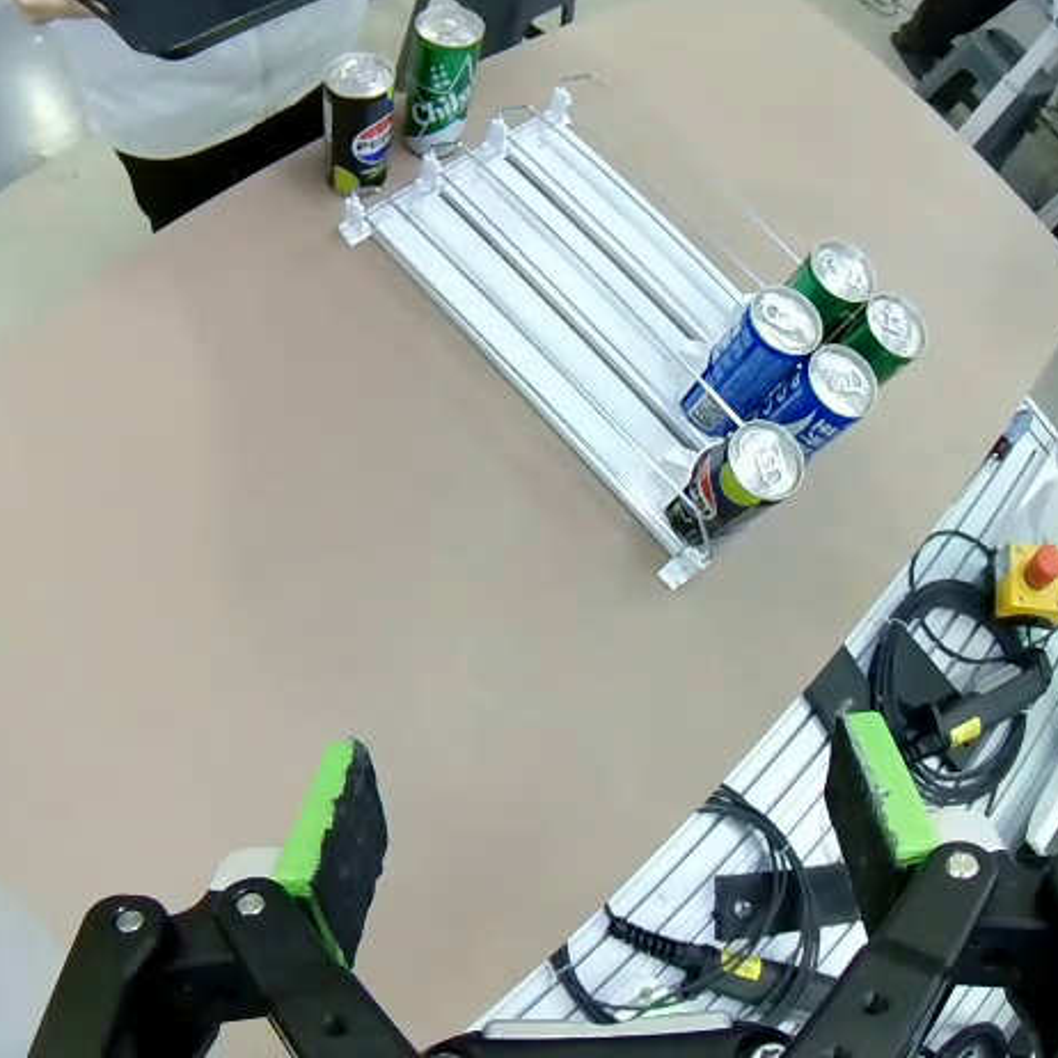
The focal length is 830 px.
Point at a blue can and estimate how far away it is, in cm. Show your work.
Location: (827, 395)
Edge pixels: (797, 372), (848, 425)
Size in pixels = √((848 − 797)² + (425 − 372)²) = 74 px
Actual size ≈ 4.7 cm
Distance = focal length × actual size / size in pixels = 830 × 4.7 / 74 = 52.7 cm
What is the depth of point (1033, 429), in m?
0.91
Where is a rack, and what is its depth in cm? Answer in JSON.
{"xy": [582, 289], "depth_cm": 64.1}
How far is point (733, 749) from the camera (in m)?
0.56
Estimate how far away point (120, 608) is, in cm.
50.3
